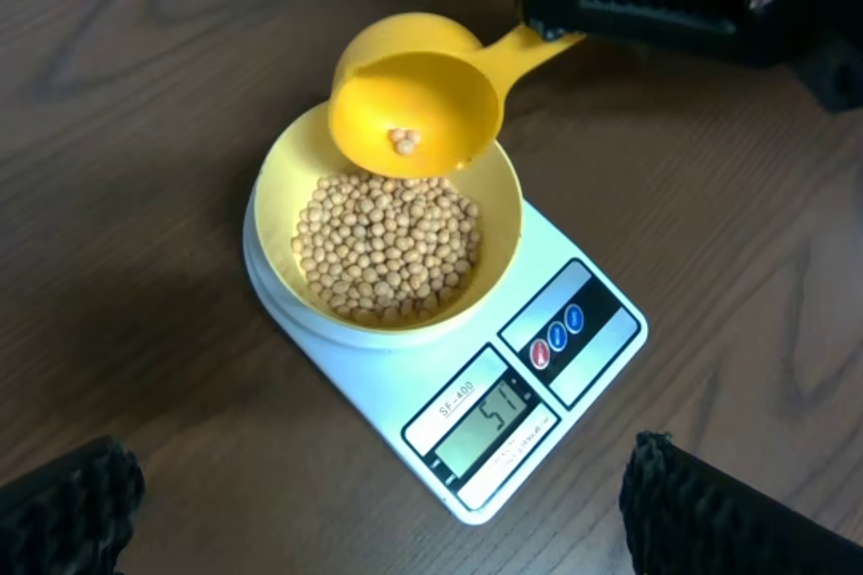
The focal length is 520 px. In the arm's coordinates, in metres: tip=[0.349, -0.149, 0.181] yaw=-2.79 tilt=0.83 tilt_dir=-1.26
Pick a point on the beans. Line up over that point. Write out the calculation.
Beans: at (385, 248)
Going straight down, the gripper lands at: (367, 485)
Offset right in the picture: about 0.007 m
Offset up in the picture: about 0.116 m
Picture right, in the arm's axes = (cos(yaw), sin(yaw)) = (cos(-2.79), sin(-2.79)) = (-0.939, -0.344)
Picture up, in the arm's axes = (-sin(yaw), cos(yaw)) = (0.344, -0.939)
Move = offset right * picture right + offset up * picture up = 0.007 * (-0.939, -0.344) + 0.116 * (0.344, -0.939) = (0.033, -0.111) m
Goal = tip + move = (0.349, -0.149) + (0.033, -0.111) = (0.382, -0.260) m
Length of the move = sqrt(0.033^2 + (-0.111)^2) = 0.116 m
Lined up before moving (within 0.02 m)? 0.116 >= 0.02, so no
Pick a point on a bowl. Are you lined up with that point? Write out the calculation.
Bowl: at (272, 224)
Going straight down, the gripper lands at: (367, 485)
Offset right in the picture: about -0.048 m
Offset up in the picture: about 0.114 m
Picture right, in the arm's axes = (cos(yaw), sin(yaw)) = (cos(-2.79), sin(-2.79)) = (-0.939, -0.344)
Picture up, in the arm's axes = (-sin(yaw), cos(yaw)) = (0.344, -0.939)
Move = offset right * picture right + offset up * picture up = -0.048 * (-0.939, -0.344) + 0.114 * (0.344, -0.939) = (0.084, -0.091) m
Goal = tip + move = (0.349, -0.149) + (0.084, -0.091) = (0.433, -0.240) m
Length of the move = sqrt(0.084^2 + (-0.091)^2) = 0.124 m
Lined up (within 0.02 m)? 0.124 >= 0.02, so no
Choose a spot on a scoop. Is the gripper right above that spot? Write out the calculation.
Scoop: at (414, 109)
Going straight down, the gripper lands at: (367, 485)
Offset right in the picture: about 0.015 m
Offset up in the picture: about 0.139 m
Picture right, in the arm's axes = (cos(yaw), sin(yaw)) = (cos(-2.79), sin(-2.79)) = (-0.939, -0.344)
Picture up, in the arm's axes = (-sin(yaw), cos(yaw)) = (0.344, -0.939)
Move = offset right * picture right + offset up * picture up = 0.015 * (-0.939, -0.344) + 0.139 * (0.344, -0.939) = (0.034, -0.136) m
Goal = tip + move = (0.349, -0.149) + (0.034, -0.136) = (0.383, -0.285) m
Length of the move = sqrt(0.034^2 + (-0.136)^2) = 0.140 m
Lined up (within 0.02 m)? 0.140 >= 0.02, so no
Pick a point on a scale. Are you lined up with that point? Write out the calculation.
Scale: at (598, 273)
Going straight down, the gripper lands at: (367, 485)
Offset right in the picture: about 0.132 m
Offset up in the picture: about 0.115 m
Picture right, in the arm's axes = (cos(yaw), sin(yaw)) = (cos(-2.79), sin(-2.79)) = (-0.939, -0.344)
Picture up, in the arm's axes = (-sin(yaw), cos(yaw)) = (0.344, -0.939)
Move = offset right * picture right + offset up * picture up = 0.132 * (-0.939, -0.344) + 0.115 * (0.344, -0.939) = (-0.084, -0.153) m
Goal = tip + move = (0.349, -0.149) + (-0.084, -0.153) = (0.265, -0.302) m
Length of the move = sqrt((-0.084)^2 + (-0.153)^2) = 0.175 m
Lined up (within 0.02 m)? 0.175 >= 0.02, so no
